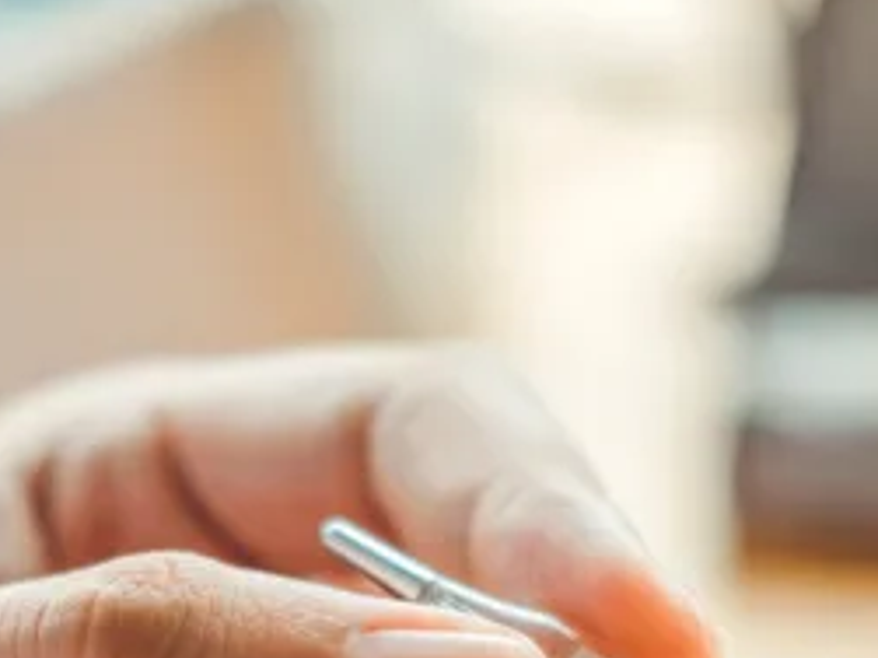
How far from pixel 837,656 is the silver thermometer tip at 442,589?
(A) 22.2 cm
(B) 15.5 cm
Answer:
(B)
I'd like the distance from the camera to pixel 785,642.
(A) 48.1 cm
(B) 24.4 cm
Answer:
(A)
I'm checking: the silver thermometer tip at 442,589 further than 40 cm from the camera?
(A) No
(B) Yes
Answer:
(A)
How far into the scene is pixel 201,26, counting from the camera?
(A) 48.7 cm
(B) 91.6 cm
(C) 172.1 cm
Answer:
(A)
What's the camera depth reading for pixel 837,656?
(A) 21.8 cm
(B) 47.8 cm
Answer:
(B)
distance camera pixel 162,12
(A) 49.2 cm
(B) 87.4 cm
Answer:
(A)
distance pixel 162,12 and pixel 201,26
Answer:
0.8 cm
